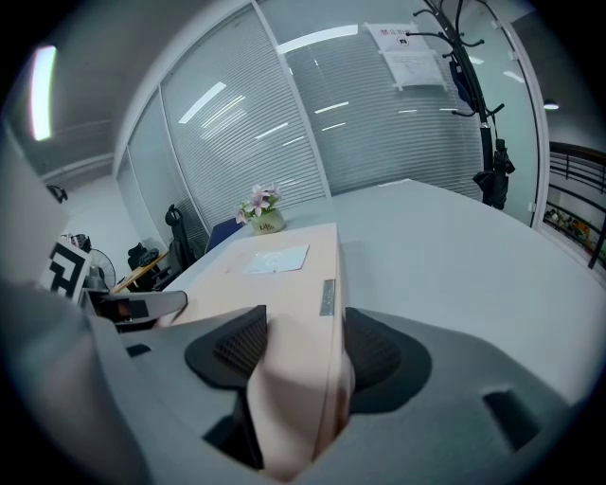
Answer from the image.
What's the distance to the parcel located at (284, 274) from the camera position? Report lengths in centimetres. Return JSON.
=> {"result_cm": 13.2}
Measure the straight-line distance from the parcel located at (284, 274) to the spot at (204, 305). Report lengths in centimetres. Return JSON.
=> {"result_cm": 9.6}
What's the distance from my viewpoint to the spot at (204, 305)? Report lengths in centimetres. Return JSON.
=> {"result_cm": 12.4}
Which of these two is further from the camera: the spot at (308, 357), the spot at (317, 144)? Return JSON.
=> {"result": "spot at (317, 144)"}
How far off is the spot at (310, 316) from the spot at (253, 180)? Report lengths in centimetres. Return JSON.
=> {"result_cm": 92.1}
